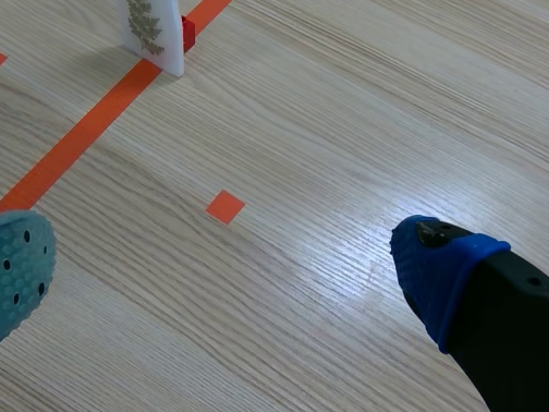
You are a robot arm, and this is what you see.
**Question:** At what distance from the camera does point 209,377 appear? Answer in centimeters. Answer in JSON.
**Answer:** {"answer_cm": 24.7}

**Question:** Is point 147,239 farther from the camera than point 381,14? Answer in JSON.
**Answer:** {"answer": false}

**Question:** the depth at point 329,7? Answer in centimeters. Answer in JSON.
**Answer:** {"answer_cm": 38.2}

